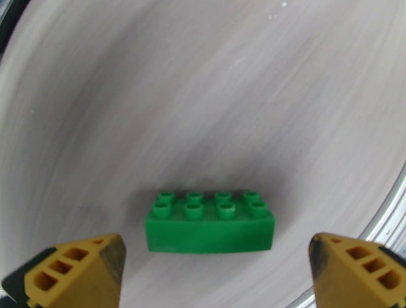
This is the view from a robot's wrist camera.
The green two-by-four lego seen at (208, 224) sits 9.3cm from the camera.
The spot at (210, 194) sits 12.3cm from the camera.
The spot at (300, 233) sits 13.0cm from the camera.
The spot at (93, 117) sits 11.4cm from the camera.
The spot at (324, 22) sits 11.0cm from the camera.
